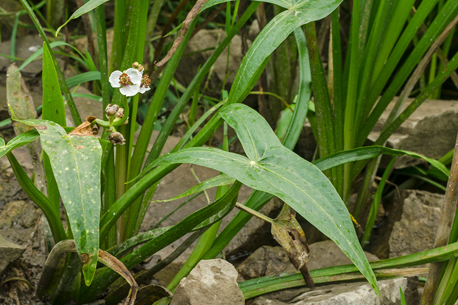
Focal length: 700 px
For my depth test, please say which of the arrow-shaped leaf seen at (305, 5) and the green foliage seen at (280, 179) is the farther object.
the arrow-shaped leaf
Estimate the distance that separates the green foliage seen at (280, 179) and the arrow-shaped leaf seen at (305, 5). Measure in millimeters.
134 millimeters
